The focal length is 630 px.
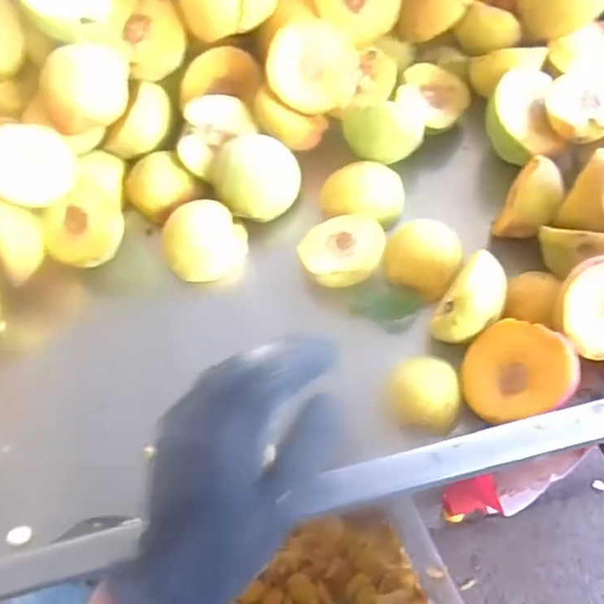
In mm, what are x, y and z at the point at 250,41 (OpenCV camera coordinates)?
(-35, -195, 528)

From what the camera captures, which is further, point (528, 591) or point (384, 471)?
point (528, 591)

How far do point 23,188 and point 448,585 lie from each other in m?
0.435

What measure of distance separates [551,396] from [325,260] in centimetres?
18.1

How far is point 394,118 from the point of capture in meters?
0.482

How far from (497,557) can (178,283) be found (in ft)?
1.683

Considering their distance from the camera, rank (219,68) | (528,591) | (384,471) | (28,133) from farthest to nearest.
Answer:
(528,591) → (219,68) → (28,133) → (384,471)

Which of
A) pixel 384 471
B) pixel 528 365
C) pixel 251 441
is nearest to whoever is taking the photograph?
pixel 251 441

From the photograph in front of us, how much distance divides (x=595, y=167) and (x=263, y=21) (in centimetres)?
27.1

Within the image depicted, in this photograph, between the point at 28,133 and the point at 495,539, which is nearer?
the point at 28,133

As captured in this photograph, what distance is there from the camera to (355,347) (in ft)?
1.520

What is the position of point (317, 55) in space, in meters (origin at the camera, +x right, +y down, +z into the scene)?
(0.015, -0.174, 0.490)

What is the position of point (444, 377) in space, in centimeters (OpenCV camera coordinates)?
(9.2, 4.9, 38.6)

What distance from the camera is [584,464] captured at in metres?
0.761

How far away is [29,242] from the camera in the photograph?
48.7 centimetres

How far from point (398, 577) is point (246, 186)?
15.87 inches

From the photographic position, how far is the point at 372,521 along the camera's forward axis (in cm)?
65.1

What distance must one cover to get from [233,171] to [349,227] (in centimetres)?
9.8

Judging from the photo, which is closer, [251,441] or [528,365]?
[251,441]

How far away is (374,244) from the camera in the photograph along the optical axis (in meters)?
0.449

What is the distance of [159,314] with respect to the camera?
51.9 cm

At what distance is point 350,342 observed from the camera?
465mm

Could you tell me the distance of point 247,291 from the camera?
51.5 centimetres
